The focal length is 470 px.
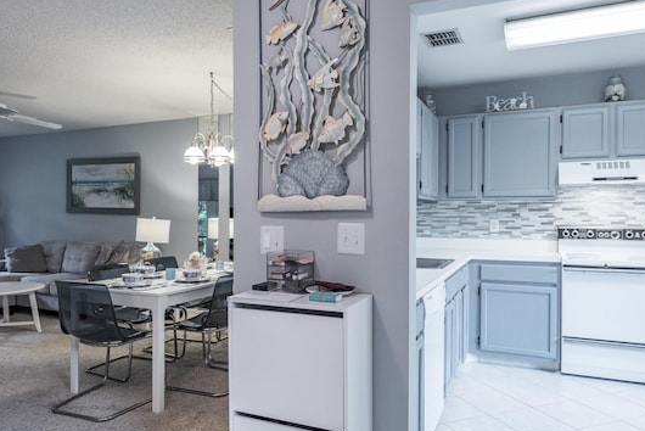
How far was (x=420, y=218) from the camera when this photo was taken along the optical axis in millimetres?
4718

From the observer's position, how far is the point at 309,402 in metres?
1.61

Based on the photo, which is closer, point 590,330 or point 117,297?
point 117,297

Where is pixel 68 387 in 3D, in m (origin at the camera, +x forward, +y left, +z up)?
(3.22, 1.77, -1.20)

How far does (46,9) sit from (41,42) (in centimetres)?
61

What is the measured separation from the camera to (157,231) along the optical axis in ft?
15.1

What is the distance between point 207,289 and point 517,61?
298 cm

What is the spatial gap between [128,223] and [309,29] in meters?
5.08

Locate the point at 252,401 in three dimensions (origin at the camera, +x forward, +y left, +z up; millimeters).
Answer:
(1705, 256, -677)

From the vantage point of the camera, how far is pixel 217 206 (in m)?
5.73

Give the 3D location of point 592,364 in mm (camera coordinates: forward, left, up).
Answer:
(3620, -2041, -1131)

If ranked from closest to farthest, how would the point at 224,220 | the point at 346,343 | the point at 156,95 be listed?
the point at 346,343 < the point at 156,95 < the point at 224,220

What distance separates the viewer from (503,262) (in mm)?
3848

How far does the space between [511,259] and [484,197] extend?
0.69m

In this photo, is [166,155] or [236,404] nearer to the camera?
[236,404]

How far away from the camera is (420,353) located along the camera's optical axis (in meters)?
2.11

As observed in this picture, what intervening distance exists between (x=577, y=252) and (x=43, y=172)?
274 inches

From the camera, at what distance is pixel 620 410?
302cm

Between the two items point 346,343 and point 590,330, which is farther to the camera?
point 590,330

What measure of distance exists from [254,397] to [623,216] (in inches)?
145

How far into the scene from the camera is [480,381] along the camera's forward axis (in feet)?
11.5

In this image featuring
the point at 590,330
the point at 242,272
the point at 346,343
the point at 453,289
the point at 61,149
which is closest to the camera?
the point at 346,343

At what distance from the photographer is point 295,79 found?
6.20 feet
